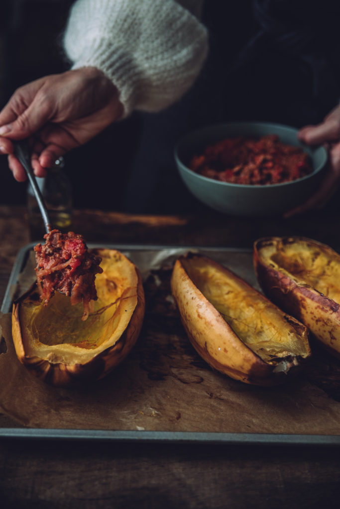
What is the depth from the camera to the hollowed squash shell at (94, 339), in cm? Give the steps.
Edges: (92, 249), (92, 380)
Real size across the view: about 12.6 cm
Size in the image = 380 - 249 = 131 px
Focal length: about 670 px
Distance from the camera = focal length * real size / size in the image = 670 * 12.6 / 131 = 64.4 cm
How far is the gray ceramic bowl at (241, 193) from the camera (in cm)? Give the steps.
Edges: (174, 159), (327, 159)
Real size across the view: about 17.9 cm
Size in the image = 327 - 174 = 153 px
Distance from the camera = focal length * real size / size in the image = 670 * 17.9 / 153 = 78.4 cm
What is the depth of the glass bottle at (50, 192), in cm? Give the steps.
Edges: (61, 157), (65, 232)
Real size across the view: about 9.1 cm
Size in the image = sqrt((65 - 61)^2 + (232 - 157)^2) = 75 px
Distance from the camera = focal length * real size / size in the image = 670 * 9.1 / 75 = 81.3 cm
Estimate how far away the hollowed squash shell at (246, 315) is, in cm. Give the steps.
Edges: (176, 260), (308, 357)
Real size across the view: about 15.9 cm
Size in the image = sqrt((308 - 176)^2 + (357 - 260)^2) = 164 px
Distance from the camera = focal length * real size / size in the image = 670 * 15.9 / 164 = 65.0 cm
